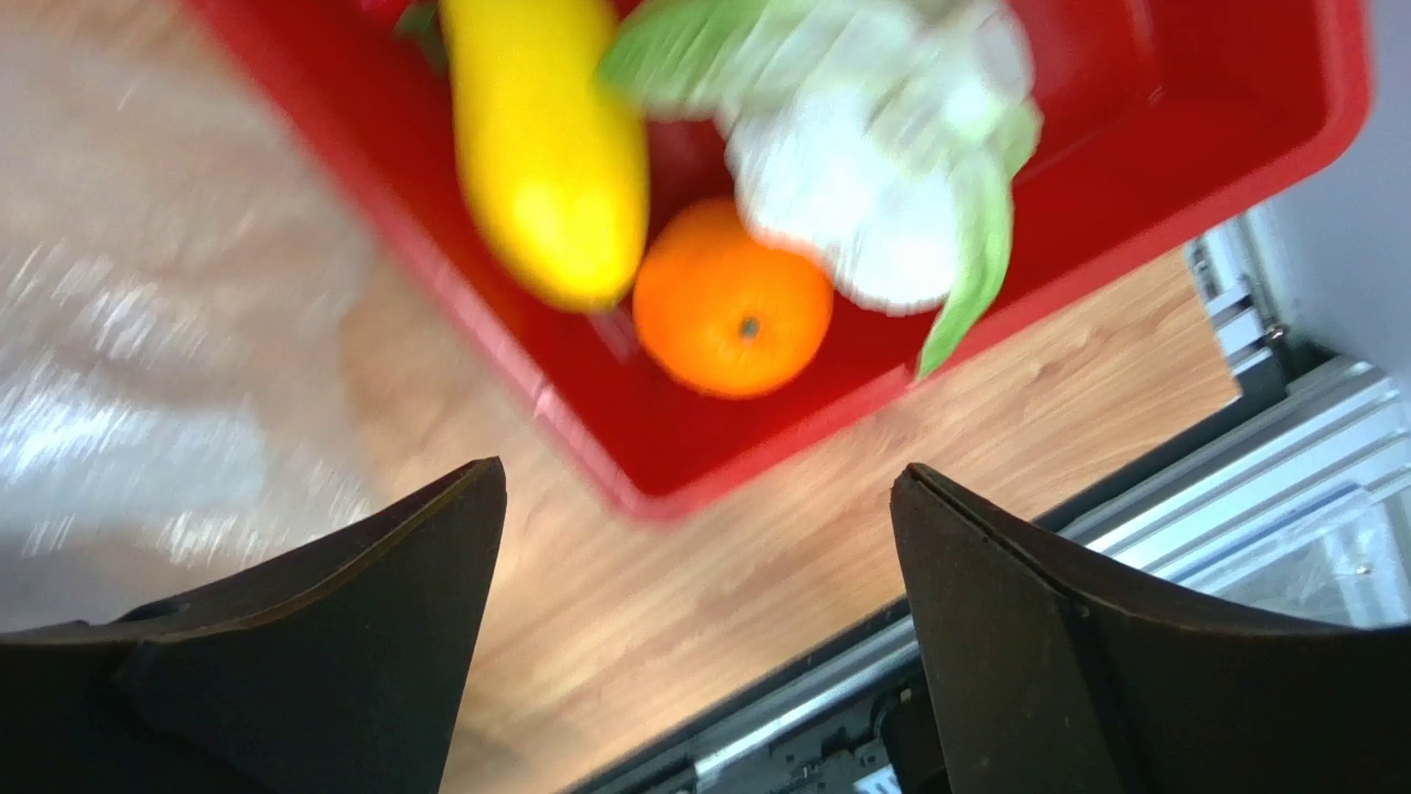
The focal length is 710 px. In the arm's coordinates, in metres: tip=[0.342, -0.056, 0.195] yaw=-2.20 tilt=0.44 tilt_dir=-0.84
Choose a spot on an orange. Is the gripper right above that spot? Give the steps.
Orange: pixel (732, 299)
Going straight down, the gripper lands at: (665, 299)
Error right in the image ≈ 0.023 m
Error up in the image ≈ 0.002 m
Image right, in the arm's axes = (cos(yaw), sin(yaw)) = (cos(-2.20), sin(-2.20)) = (-0.589, -0.808)
Image up, in the arm's axes = (-sin(yaw), cos(yaw)) = (0.808, -0.589)
Move = error right * image right + error up * image up = 0.023 * (-0.589, -0.808) + 0.002 * (0.808, -0.589) = (-0.012, -0.020) m
New position = tip + move = (0.342, -0.056) + (-0.012, -0.020) = (0.330, -0.076) m
Length of the move = sqrt((-0.012)^2 + (-0.020)^2) = 0.023 m
Lined up (within 0.02 m)? 0.023 >= 0.02, so no
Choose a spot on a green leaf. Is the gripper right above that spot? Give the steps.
Green leaf: pixel (702, 56)
Going straight down, the gripper lands at: (665, 299)
Error right in the image ≈ 0.013 m
Error up in the image ≈ 0.080 m
Image right, in the arm's axes = (cos(yaw), sin(yaw)) = (cos(-2.20), sin(-2.20)) = (-0.589, -0.808)
Image up, in the arm's axes = (-sin(yaw), cos(yaw)) = (0.808, -0.589)
Move = error right * image right + error up * image up = 0.013 * (-0.589, -0.808) + 0.080 * (0.808, -0.589) = (0.057, -0.058) m
New position = tip + move = (0.342, -0.056) + (0.057, -0.058) = (0.399, -0.114) m
Length of the move = sqrt(0.057^2 + (-0.058)^2) = 0.081 m
Lined up (within 0.02 m)? 0.081 >= 0.02, so no
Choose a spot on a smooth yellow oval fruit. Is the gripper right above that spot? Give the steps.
Smooth yellow oval fruit: pixel (551, 136)
Going straight down, the gripper lands at: (665, 299)
Error right in the image ≈ -0.032 m
Error up in the image ≈ 0.058 m
Image right, in the arm's axes = (cos(yaw), sin(yaw)) = (cos(-2.20), sin(-2.20)) = (-0.589, -0.808)
Image up, in the arm's axes = (-sin(yaw), cos(yaw)) = (0.808, -0.589)
Move = error right * image right + error up * image up = -0.032 * (-0.589, -0.808) + 0.058 * (0.808, -0.589) = (0.066, -0.008) m
New position = tip + move = (0.342, -0.056) + (0.066, -0.008) = (0.408, -0.064) m
Length of the move = sqrt(0.066^2 + (-0.008)^2) = 0.066 m
Lined up (within 0.02 m)? 0.066 >= 0.02, so no
